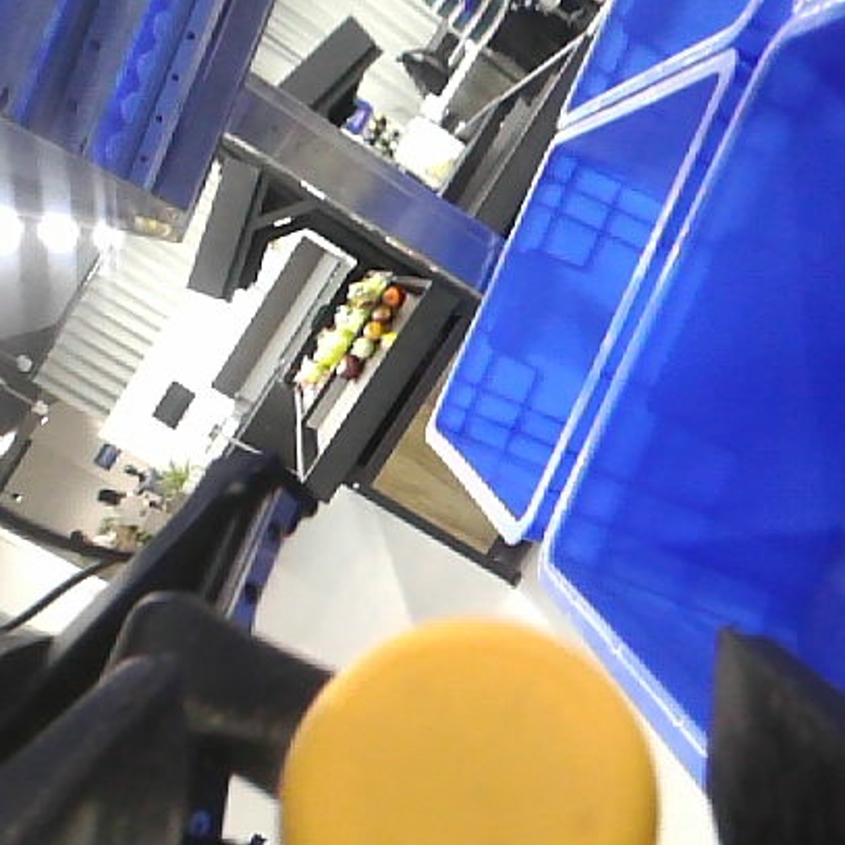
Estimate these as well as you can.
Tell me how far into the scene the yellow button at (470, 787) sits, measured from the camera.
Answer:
0.098m
